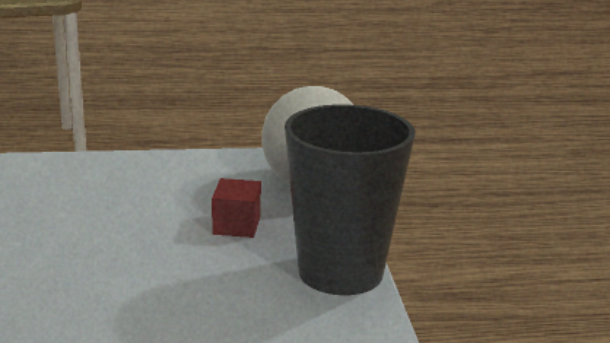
Comparing the cup at pixel (346, 193) with the block at pixel (237, 207), the object at greater depth is the block.
The direct distance between the block at pixel (237, 207) and the cup at pixel (346, 193) works out to one hundred one millimetres.
Checking point (323, 156) against point (415, 190), the one with less depth is point (323, 156).
Point (250, 202) is at a depth of five hundred fifty-three millimetres.
From the camera's viewpoint, the closer of point (476, 247) and point (323, 203) is point (323, 203).
Point (44, 133) lies at roughly two thousand six hundred twenty-six millimetres from the camera.
The 3D distance between point (415, 190) and point (44, 133) comes to one thousand twenty-eight millimetres.
